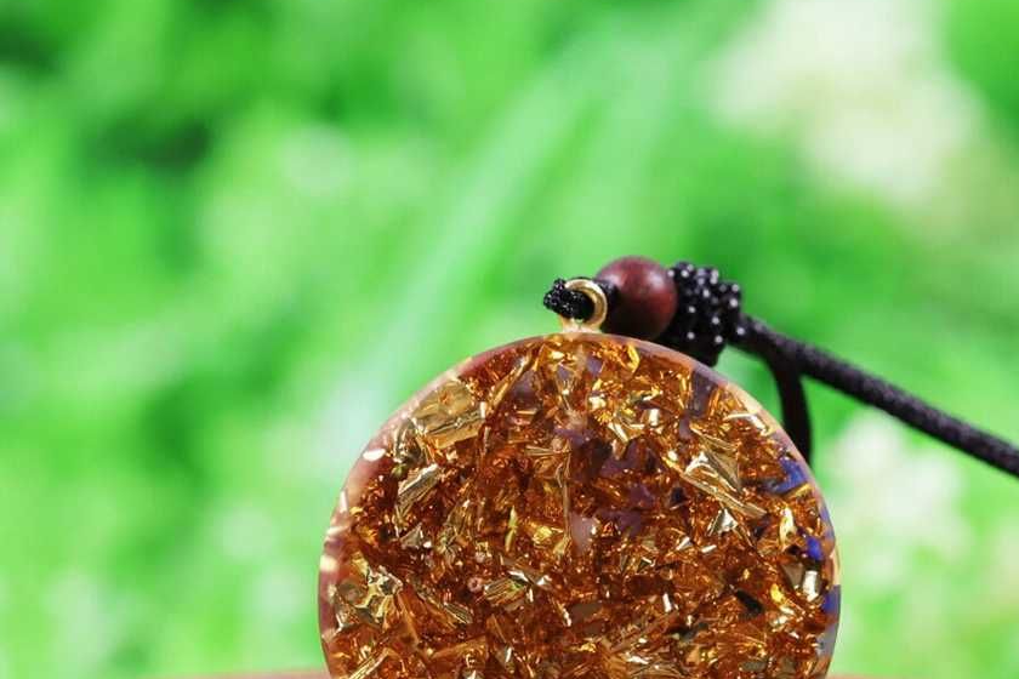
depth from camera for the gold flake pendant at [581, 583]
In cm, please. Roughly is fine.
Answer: 19 cm
